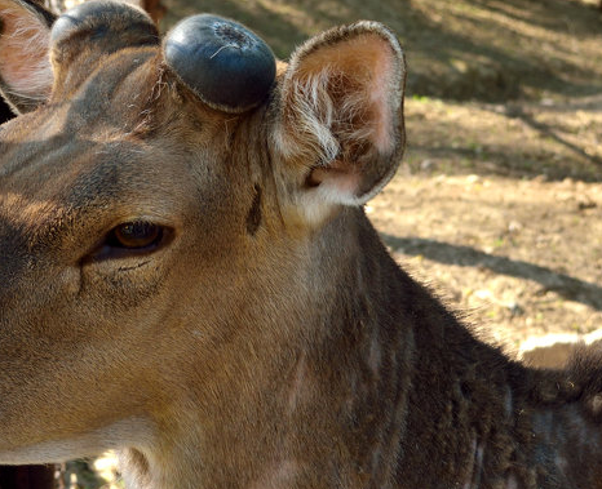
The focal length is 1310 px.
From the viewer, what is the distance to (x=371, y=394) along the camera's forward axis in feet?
8.92

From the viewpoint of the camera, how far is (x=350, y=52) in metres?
2.41

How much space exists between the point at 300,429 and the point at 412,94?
1079 cm

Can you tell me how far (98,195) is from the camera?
7.93 ft

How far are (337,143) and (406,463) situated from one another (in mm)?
715

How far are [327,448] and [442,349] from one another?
1.21ft

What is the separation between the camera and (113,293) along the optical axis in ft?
7.97

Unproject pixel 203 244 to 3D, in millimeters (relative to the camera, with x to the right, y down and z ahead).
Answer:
(-188, 0, 2524)

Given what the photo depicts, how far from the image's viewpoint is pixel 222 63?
2471 millimetres

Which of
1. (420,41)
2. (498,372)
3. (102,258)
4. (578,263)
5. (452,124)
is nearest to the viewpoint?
(102,258)

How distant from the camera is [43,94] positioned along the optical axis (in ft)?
10.1

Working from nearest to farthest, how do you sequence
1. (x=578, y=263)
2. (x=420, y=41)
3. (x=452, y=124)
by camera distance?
1. (x=578, y=263)
2. (x=452, y=124)
3. (x=420, y=41)

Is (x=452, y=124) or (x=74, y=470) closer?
(x=74, y=470)

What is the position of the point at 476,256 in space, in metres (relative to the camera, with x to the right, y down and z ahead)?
(0.99, 0.07, 7.43)

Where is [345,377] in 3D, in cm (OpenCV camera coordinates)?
(9, 27, 270)

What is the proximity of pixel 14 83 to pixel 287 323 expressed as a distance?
0.95m

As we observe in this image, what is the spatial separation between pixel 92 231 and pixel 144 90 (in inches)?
13.7

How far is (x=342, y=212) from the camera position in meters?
2.71

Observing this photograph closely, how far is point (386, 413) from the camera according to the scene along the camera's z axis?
2.72 m

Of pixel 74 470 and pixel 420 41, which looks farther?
pixel 420 41

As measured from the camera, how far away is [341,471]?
2.67 metres

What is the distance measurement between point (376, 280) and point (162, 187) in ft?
1.83

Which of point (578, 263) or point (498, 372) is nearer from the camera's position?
point (498, 372)
